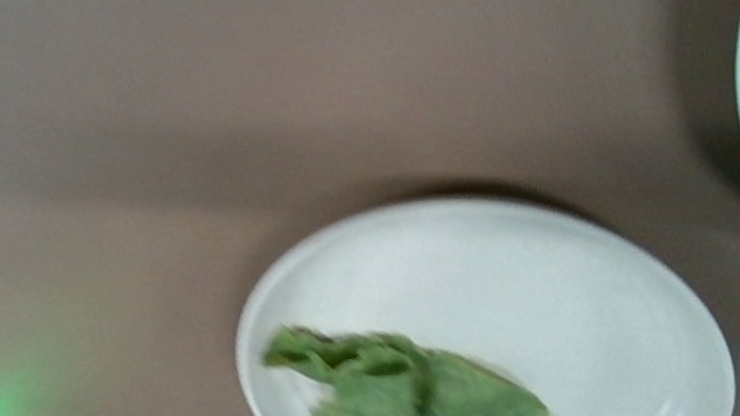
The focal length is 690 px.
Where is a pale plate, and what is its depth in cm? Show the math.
Pixel: (518, 287)
Edges: (248, 299), (732, 410)
Size in pixels = sqrt((732 - 248)^2 + (410 - 299)^2) = 497 px
Real size ≈ 19.4 cm
Distance from the camera = focal length * real size / size in pixels = 690 * 19.4 / 497 = 26.9 cm
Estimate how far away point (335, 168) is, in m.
0.268
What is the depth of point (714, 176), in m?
0.235
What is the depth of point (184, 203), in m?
0.297
